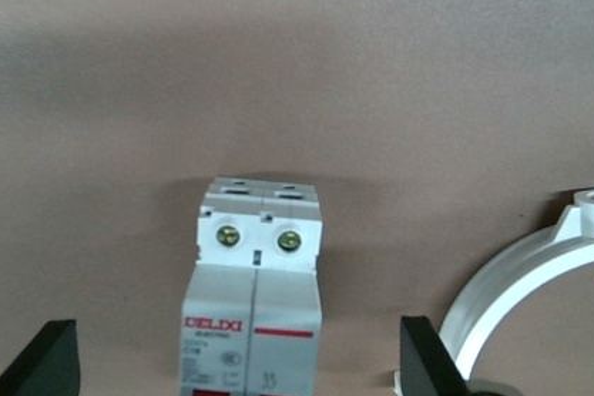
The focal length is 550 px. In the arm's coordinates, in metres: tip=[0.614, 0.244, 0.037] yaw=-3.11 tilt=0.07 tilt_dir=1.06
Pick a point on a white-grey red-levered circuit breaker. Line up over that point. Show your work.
White-grey red-levered circuit breaker: pixel (254, 332)
Spot straight below the gripper: (239, 328)
Offset right in the picture ~ 0.006 m
Offset up in the picture ~ 0.010 m
Picture right, in the arm's axes = (cos(yaw), sin(yaw)) = (cos(-3.11), sin(-3.11)) = (-1.000, -0.032)
Picture up, in the arm's axes = (-sin(yaw), cos(yaw)) = (0.032, -1.000)
Move = offset right * picture right + offset up * picture up = 0.006 * (-1.000, -0.032) + 0.010 * (0.032, -1.000) = (-0.006, -0.010) m
Goal = tip + move = (0.614, 0.244) + (-0.006, -0.010) = (0.608, 0.234) m
Length of the move = sqrt((-0.006)**2 + (-0.010)**2) = 0.012 m
Lined up to begin with (within 0.02 m)? 0.012 < 0.02, so yes
